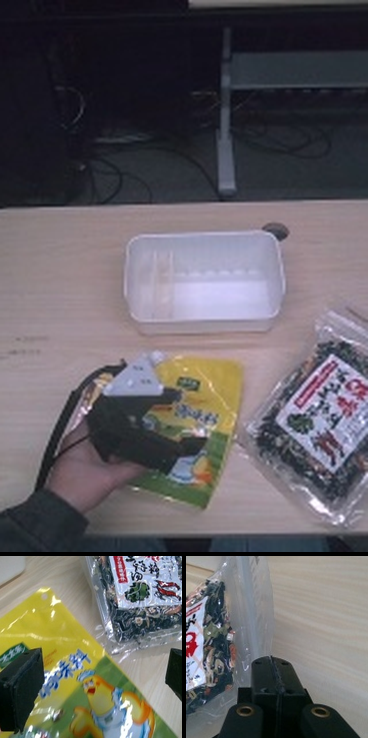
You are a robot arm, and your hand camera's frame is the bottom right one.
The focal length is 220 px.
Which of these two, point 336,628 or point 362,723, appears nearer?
point 362,723

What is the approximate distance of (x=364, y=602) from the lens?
0.271 meters

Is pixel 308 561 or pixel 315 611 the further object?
pixel 308 561

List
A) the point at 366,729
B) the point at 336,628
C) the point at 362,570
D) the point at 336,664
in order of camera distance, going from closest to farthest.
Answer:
the point at 366,729 → the point at 336,664 → the point at 336,628 → the point at 362,570

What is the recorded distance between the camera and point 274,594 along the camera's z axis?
299 millimetres

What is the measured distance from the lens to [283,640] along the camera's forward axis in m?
0.260

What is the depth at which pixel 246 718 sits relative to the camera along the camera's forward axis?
0.068 metres

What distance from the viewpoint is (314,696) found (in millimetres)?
222

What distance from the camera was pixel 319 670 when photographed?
235mm

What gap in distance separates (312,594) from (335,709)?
0.475 feet

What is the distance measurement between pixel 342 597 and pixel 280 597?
75mm

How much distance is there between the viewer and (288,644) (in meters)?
0.256

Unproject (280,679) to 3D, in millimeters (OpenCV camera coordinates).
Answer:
(1, 13, 93)

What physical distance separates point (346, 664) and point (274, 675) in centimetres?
15.5

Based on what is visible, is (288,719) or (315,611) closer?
(288,719)

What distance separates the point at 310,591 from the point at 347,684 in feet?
0.422

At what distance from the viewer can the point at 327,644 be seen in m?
0.250

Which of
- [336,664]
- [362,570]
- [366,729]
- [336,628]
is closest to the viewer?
[366,729]

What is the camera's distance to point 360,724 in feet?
0.669

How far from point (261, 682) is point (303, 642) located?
0.560ft

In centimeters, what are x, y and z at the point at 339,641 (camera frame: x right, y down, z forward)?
(6.5, -0.6, 25.0)

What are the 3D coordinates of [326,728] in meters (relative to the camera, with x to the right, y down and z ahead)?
(0.014, 0.024, 0.066)

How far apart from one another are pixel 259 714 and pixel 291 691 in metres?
0.018
